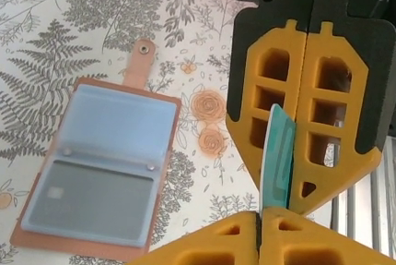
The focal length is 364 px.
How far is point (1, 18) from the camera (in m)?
0.37
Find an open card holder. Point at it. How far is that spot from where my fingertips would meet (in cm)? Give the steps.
Where the fingertips would meet: pixel (259, 228), depth ~ 9.3 cm
Open card holder: pixel (101, 167), depth ~ 31.8 cm
Forward = object depth - fingertip depth = 31.8 - 9.3 = 22.5 cm
Right of the fingertips ~ -13.5 cm
Down from the fingertips ~ 3.0 cm
Distance = sqrt(forward**2 + right**2 + down**2) = sqrt(22.5**2 + (-13.5)**2 + 3.0**2) = 26.4 cm
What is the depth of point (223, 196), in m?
0.35
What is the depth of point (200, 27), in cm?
44.4
